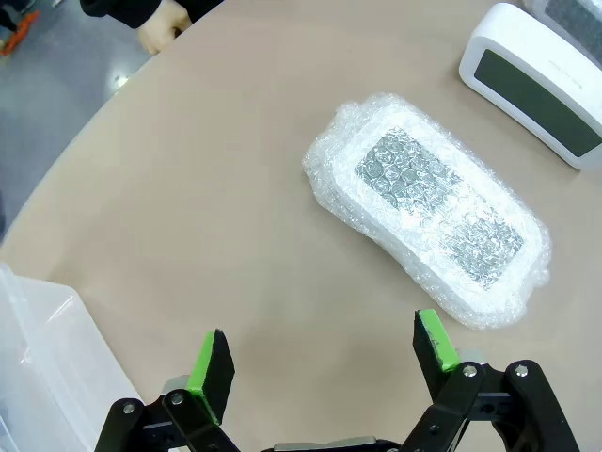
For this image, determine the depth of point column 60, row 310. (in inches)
9.1 in
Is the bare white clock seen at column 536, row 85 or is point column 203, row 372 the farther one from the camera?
The bare white clock seen at column 536, row 85
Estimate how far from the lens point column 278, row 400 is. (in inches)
9.5 in
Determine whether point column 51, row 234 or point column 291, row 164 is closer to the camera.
Point column 291, row 164
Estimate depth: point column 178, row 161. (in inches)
11.0 in
